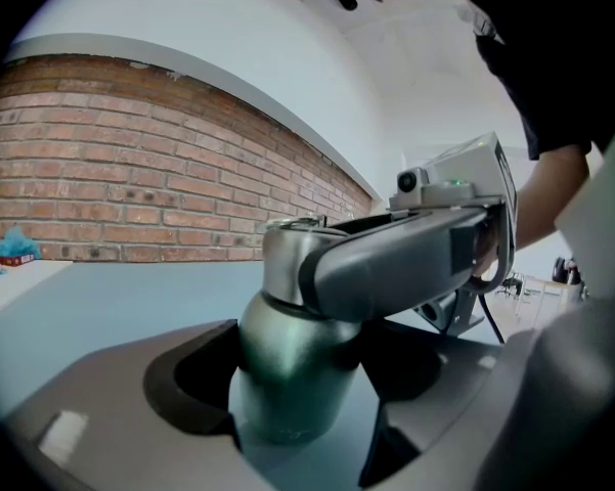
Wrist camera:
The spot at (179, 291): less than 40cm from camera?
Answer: yes
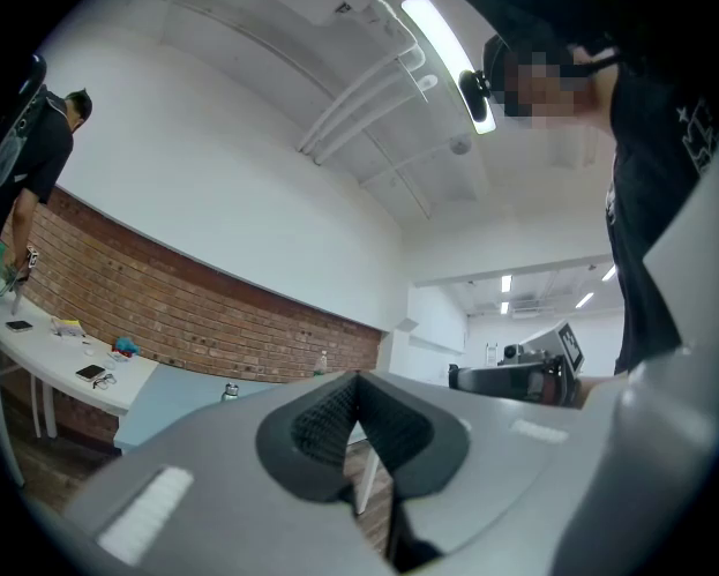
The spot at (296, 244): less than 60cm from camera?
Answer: no
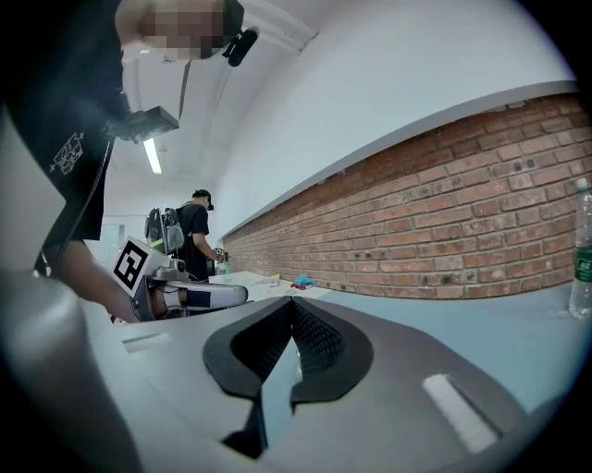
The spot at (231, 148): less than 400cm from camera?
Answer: yes
